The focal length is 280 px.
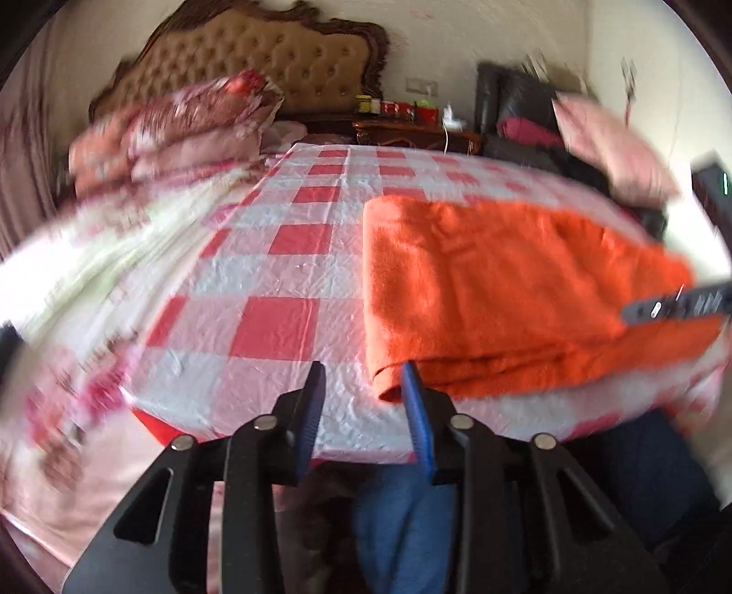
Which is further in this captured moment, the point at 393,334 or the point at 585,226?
the point at 585,226

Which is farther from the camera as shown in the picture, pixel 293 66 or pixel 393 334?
pixel 293 66

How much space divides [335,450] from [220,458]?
0.269ft

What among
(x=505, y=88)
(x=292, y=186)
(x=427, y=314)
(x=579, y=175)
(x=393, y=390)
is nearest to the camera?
(x=393, y=390)

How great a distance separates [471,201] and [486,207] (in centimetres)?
5.7

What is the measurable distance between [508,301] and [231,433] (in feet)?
0.69

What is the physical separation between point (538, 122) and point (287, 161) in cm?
120.0

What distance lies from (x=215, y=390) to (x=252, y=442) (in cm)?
11.0

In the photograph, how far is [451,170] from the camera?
451mm

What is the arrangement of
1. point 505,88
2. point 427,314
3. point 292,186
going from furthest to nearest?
point 505,88
point 292,186
point 427,314

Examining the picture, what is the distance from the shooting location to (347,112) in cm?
125.0

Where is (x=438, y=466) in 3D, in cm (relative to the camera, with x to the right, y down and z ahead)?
(1.9, 4.4, 6.4)

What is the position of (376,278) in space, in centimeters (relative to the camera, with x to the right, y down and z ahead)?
(0.9, -1.6, 21.6)

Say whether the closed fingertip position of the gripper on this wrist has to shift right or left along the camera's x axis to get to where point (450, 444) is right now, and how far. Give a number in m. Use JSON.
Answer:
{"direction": "right", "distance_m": 0.024}

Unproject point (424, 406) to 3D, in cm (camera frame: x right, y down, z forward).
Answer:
(1.9, 3.5, 8.7)

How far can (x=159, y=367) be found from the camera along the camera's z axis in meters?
0.16

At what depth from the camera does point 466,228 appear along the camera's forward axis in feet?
0.88

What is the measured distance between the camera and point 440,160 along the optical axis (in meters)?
0.50

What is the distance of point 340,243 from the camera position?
0.27m

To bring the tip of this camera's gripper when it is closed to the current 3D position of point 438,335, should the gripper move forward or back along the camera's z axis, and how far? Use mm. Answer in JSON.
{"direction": "forward", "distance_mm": 46}

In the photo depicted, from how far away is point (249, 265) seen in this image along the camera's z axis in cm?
24.0

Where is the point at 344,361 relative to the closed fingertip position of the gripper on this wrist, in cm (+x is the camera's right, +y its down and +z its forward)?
(-1.3, 0.4, 4.8)

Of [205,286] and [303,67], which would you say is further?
[303,67]

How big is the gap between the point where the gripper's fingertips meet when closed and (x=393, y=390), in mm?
37

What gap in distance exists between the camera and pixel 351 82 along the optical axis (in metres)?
1.15

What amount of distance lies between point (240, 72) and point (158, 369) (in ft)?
3.67

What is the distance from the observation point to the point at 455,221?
0.890 ft
